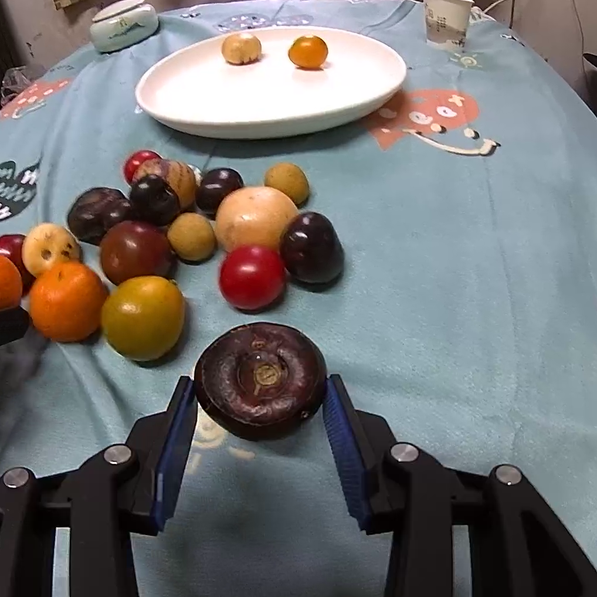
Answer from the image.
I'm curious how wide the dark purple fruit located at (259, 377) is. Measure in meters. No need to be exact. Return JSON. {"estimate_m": 0.04}
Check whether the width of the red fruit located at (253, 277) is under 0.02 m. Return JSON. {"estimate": false}
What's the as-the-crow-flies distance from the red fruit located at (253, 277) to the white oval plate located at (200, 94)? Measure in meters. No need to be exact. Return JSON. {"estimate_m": 0.26}
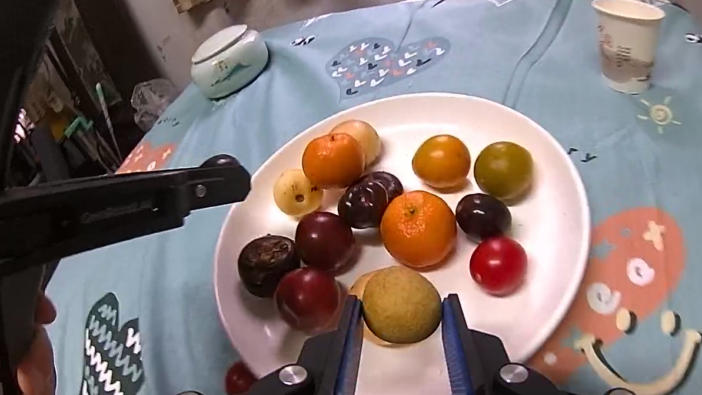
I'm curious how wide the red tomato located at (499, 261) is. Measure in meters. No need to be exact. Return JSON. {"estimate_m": 0.03}
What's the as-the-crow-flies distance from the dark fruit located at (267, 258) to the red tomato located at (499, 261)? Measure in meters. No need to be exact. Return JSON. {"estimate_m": 0.15}
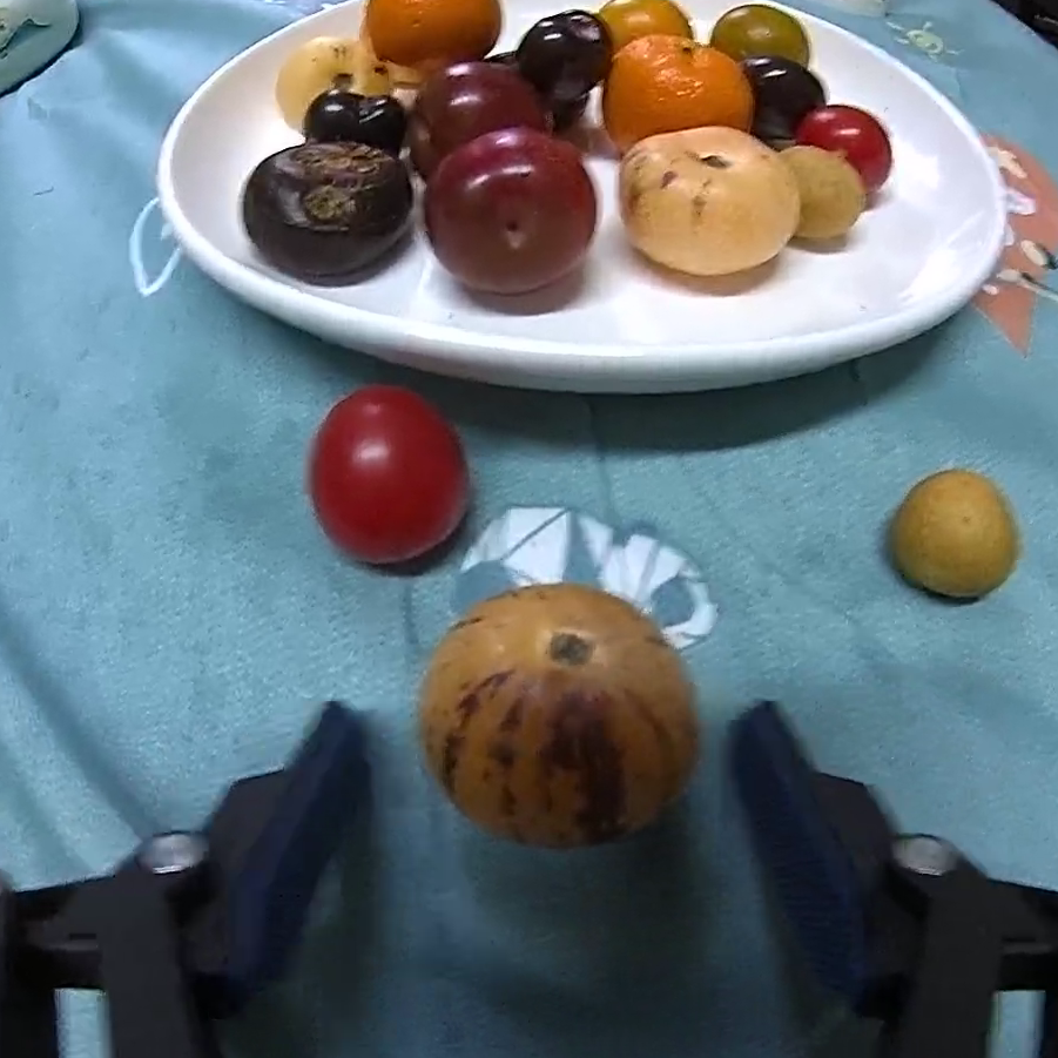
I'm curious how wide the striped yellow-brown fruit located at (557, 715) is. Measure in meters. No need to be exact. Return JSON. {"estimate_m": 0.04}
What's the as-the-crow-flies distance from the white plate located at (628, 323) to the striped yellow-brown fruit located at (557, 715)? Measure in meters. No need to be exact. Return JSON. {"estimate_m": 0.10}
